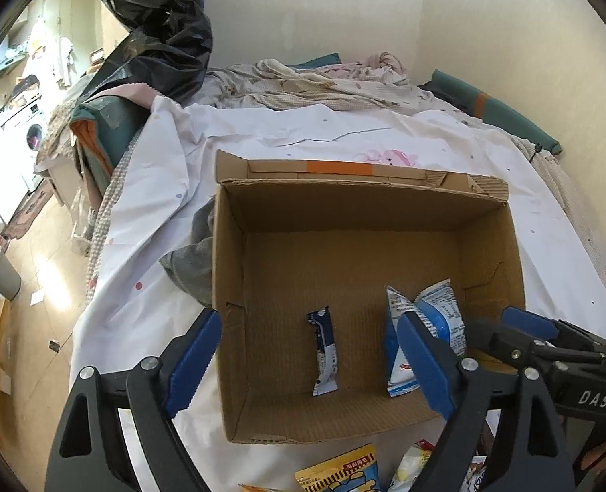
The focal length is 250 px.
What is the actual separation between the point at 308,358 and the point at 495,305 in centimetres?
21.8

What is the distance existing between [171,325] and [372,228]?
0.257 metres

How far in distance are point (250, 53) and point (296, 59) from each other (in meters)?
0.292

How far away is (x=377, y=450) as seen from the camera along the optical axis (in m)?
0.176

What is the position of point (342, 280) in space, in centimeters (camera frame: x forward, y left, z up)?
(25.7, -4.2, -3.6)

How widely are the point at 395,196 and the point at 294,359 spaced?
0.591ft

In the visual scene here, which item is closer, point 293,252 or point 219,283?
point 219,283

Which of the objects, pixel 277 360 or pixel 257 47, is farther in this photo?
pixel 257 47

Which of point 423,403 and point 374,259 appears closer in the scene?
point 423,403

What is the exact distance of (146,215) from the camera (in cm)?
32.8

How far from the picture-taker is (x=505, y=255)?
0.199 meters

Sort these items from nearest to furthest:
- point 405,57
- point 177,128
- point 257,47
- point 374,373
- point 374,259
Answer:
point 374,373 < point 374,259 < point 177,128 < point 257,47 < point 405,57

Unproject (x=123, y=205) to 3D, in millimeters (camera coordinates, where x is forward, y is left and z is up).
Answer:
(318, 290, 65)

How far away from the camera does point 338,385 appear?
0.732 feet

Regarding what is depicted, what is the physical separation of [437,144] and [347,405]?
66.3cm

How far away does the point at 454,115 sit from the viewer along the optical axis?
2.621 ft

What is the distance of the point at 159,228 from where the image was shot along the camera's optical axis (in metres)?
0.334

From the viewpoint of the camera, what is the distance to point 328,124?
0.636 m

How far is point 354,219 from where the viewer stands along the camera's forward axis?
9.50 inches

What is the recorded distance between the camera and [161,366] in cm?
7.0

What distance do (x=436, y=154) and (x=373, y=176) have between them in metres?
0.323

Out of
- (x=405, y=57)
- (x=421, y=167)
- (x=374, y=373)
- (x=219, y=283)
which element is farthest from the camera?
(x=405, y=57)

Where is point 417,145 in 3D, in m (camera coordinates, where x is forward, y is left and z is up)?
(0.566, -0.301, 0.268)
